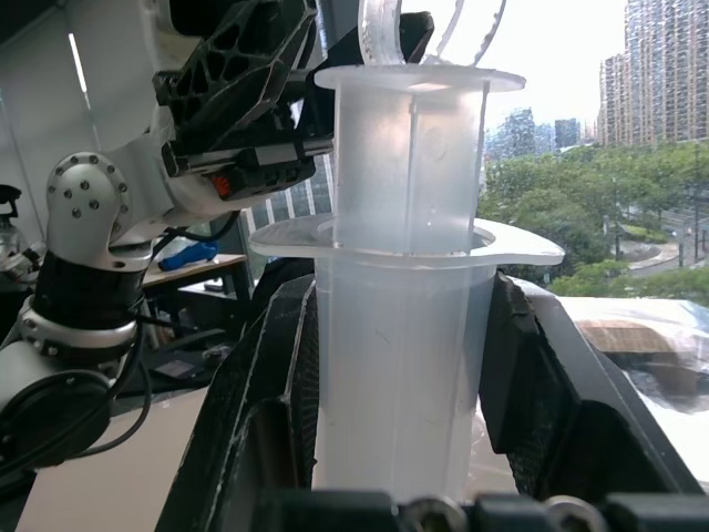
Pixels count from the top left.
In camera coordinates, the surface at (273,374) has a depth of 6.2 centimeters.
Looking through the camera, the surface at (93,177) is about 22.3 centimeters away.
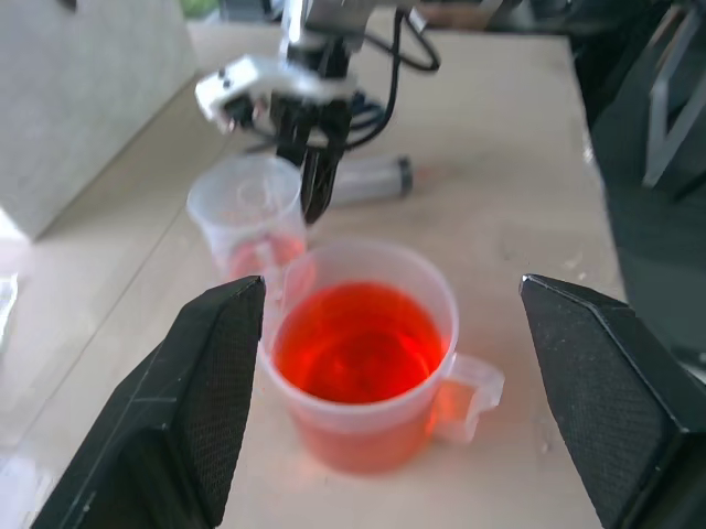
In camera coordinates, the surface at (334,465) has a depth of 24.8 centimeters.
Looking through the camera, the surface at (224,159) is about 46.6 centimeters away.
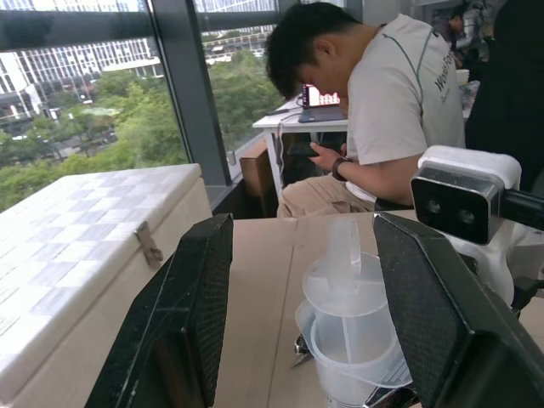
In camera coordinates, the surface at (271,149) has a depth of 143.9 centimeters.
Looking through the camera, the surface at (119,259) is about 28.9 centimeters away.
